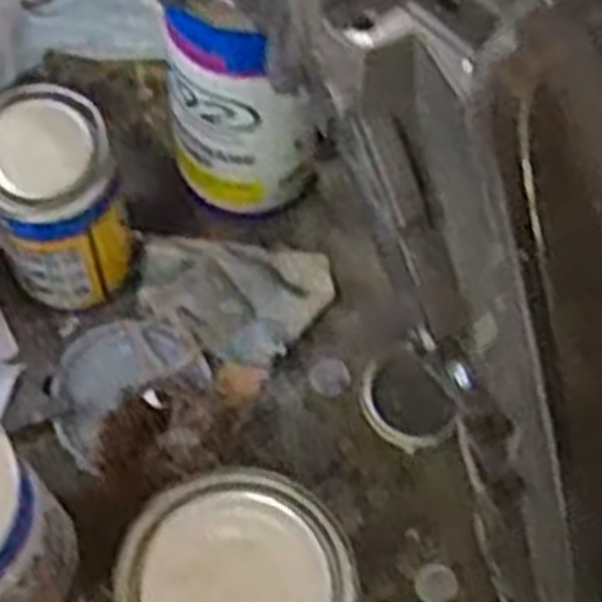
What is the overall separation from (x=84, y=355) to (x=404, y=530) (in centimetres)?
20.7

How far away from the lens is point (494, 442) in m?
0.535

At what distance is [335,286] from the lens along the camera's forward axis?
0.667 meters

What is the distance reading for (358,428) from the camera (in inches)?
25.56

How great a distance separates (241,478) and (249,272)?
18.9 centimetres

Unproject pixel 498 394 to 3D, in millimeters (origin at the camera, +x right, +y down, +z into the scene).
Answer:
(89, 43, 520)

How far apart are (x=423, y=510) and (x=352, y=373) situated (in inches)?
3.45

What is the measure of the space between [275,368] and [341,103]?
0.217 m

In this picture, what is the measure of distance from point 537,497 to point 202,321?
216mm

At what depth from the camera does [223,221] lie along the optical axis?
2.246 ft

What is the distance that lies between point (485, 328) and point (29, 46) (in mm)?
374

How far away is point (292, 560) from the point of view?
1.586 ft

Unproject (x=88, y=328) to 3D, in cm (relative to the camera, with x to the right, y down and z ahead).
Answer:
(-12.4, 1.6, 65.6)

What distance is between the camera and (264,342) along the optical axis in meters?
0.656

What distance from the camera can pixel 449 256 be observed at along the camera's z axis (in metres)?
0.501

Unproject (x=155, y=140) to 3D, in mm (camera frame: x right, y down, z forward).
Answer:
(-92, -100, 720)

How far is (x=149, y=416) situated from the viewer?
592 millimetres

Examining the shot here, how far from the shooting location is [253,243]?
694 mm
